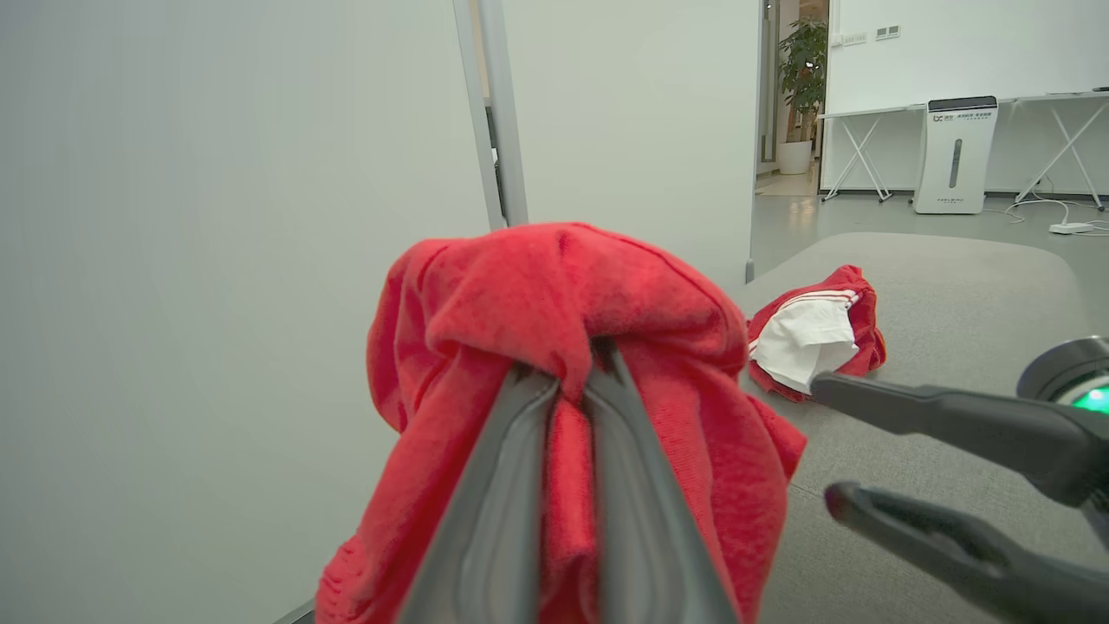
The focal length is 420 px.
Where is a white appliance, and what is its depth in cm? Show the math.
Location: (960, 120)
Edge pixels: (948, 213), (963, 98)
Apparent size = √((963 - 948)² + (213 - 98)²) = 116 px
Actual size ≈ 70.4 cm
Depth = focal length · actual size / apparent size = 420 · 70.4 / 116 = 254.9 cm
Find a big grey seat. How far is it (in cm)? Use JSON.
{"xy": [980, 297], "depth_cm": 66.4}
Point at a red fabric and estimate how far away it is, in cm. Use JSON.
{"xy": [845, 280], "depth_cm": 45.7}
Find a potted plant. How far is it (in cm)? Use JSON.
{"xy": [802, 46], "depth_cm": 400.1}
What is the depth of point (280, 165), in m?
0.501
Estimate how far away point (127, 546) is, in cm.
45.1
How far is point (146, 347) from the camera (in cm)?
44.2
